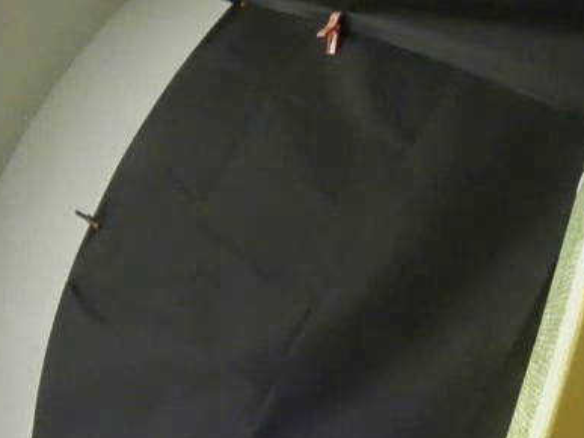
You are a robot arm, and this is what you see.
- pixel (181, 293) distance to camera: 117.7 cm.
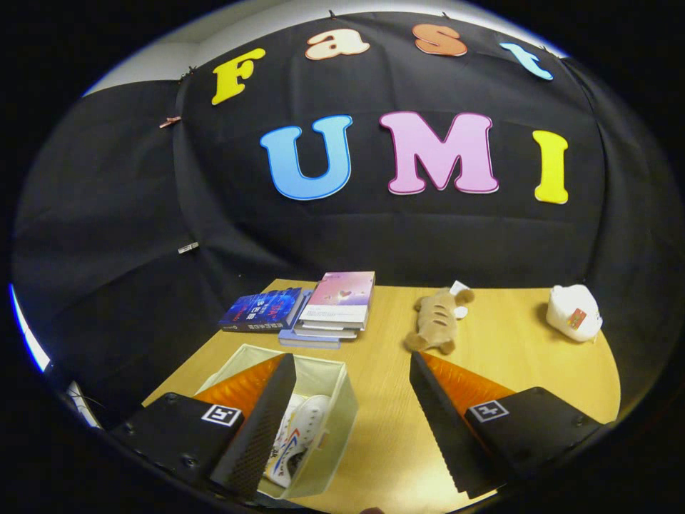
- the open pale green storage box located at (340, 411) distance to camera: 25.4 cm.
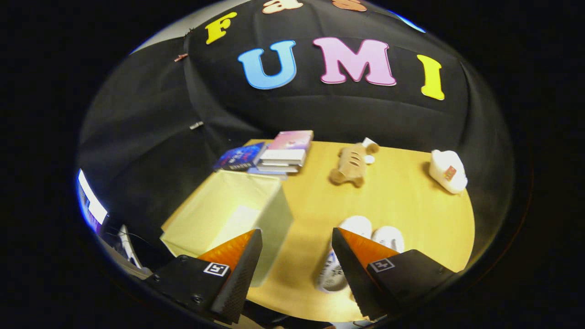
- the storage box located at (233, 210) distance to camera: 44.2 cm.
